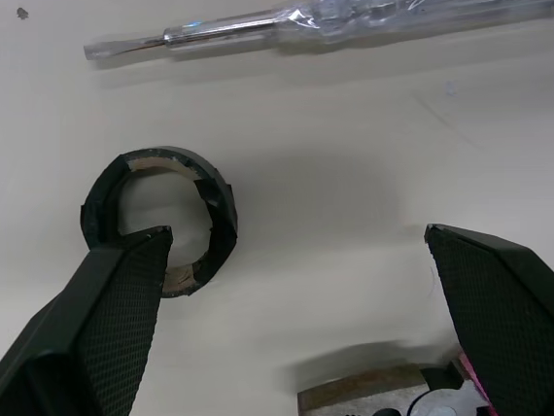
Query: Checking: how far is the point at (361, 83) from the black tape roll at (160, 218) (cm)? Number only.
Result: 7.0
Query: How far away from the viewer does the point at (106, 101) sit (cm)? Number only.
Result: 11.1
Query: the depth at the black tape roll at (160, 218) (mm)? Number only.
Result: 114
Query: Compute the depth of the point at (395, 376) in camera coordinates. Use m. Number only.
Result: 0.122
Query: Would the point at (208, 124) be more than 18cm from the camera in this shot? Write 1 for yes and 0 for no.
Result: 0
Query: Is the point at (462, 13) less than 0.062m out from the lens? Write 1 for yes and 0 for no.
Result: 0
